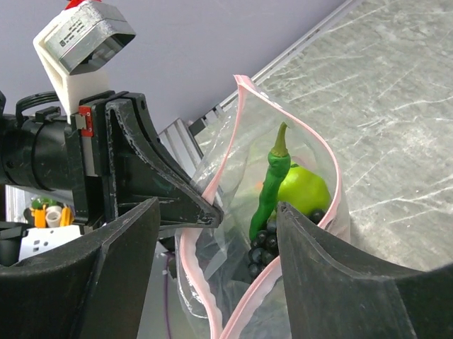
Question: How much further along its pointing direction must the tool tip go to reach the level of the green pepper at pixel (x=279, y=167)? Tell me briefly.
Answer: 70 mm or so.

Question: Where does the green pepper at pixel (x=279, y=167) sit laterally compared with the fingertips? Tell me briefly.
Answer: Probably 45 mm right.

